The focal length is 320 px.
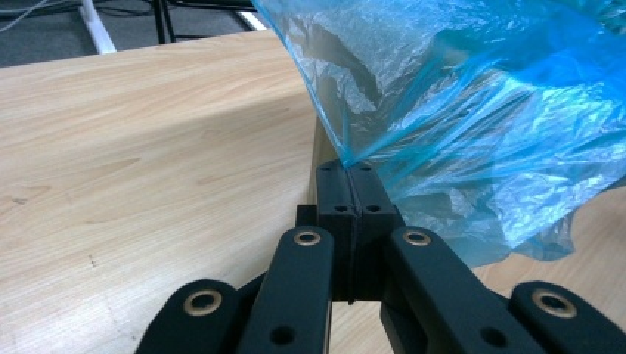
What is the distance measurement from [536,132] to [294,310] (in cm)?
12.3

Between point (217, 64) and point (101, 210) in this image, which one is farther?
point (217, 64)

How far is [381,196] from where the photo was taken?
89 millimetres

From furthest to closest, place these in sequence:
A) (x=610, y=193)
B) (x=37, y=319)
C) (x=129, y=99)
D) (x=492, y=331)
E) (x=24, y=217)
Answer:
(x=610, y=193)
(x=129, y=99)
(x=24, y=217)
(x=37, y=319)
(x=492, y=331)

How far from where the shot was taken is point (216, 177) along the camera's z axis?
305 millimetres

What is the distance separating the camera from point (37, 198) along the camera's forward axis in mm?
260

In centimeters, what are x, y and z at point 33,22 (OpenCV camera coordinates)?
(-126.9, -70.3, 145.1)

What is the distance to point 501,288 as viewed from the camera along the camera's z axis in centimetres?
27.8

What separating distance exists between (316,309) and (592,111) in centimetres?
14.1

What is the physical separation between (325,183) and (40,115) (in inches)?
14.06

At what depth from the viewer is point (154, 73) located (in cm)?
39.1

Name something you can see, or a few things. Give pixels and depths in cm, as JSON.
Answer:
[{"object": "bag", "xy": [473, 126], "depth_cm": 12.6}]

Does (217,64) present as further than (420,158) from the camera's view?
Yes

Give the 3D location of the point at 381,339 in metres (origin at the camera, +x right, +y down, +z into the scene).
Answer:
(0.051, 0.119, 0.232)

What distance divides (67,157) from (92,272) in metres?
0.125

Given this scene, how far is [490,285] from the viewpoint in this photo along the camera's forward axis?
0.278 meters

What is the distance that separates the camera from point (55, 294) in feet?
0.712

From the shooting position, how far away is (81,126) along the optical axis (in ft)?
1.041
